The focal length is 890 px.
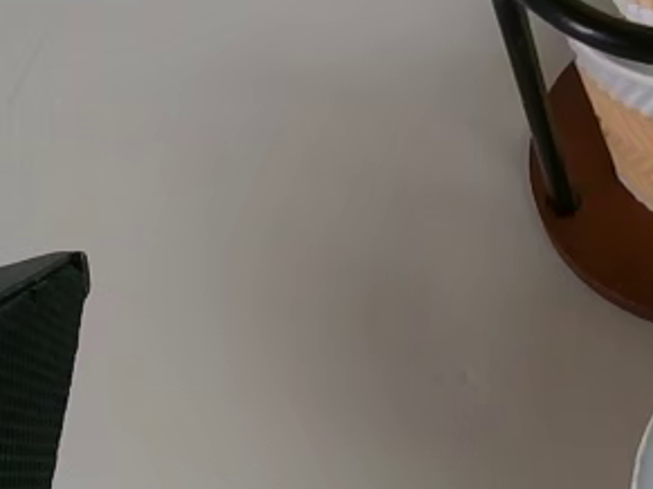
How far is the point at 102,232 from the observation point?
33.3cm

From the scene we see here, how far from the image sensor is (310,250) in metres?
0.299

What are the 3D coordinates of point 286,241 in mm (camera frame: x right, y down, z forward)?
(-14, -1, 304)

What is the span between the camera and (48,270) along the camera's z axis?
0.300 ft

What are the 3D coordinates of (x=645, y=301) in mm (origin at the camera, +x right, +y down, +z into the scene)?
(88, 16, 249)

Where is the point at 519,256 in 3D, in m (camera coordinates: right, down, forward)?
(0.059, 0.004, 0.274)

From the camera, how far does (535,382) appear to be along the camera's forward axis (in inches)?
10.15

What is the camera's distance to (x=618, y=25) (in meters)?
0.165

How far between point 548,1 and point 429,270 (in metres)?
0.124

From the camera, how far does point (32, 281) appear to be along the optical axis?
87 millimetres

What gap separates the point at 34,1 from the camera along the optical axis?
396mm

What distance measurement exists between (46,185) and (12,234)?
2.4cm

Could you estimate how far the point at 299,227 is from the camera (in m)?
0.304

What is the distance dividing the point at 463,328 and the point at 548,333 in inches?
0.99

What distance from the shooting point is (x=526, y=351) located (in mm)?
263
